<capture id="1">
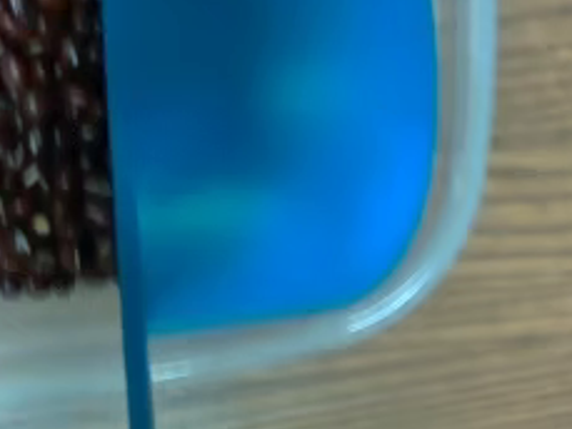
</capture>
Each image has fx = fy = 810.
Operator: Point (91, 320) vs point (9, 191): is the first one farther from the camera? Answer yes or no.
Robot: yes
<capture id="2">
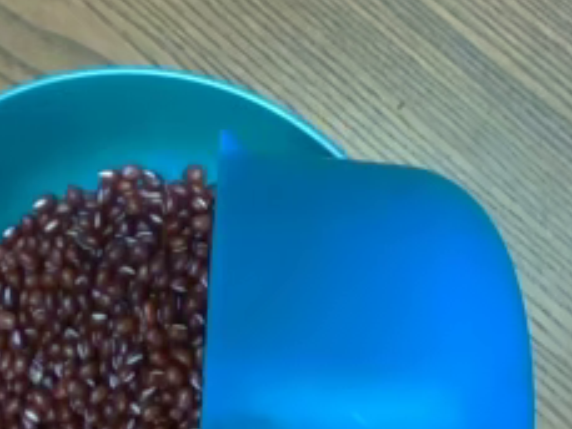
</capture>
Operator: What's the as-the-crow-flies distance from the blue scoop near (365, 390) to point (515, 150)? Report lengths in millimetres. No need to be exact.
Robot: 249mm
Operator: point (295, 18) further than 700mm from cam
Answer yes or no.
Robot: no
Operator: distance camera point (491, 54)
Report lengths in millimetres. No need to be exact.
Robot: 331mm
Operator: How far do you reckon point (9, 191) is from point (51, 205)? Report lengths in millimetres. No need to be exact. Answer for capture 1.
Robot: 9mm
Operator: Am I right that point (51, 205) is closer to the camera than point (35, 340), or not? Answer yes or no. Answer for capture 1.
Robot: yes
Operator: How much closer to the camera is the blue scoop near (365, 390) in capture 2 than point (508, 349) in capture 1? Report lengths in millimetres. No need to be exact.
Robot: 189mm
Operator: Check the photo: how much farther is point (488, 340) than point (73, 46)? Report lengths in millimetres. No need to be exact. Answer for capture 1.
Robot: 117mm
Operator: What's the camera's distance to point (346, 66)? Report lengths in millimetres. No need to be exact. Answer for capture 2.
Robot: 328mm
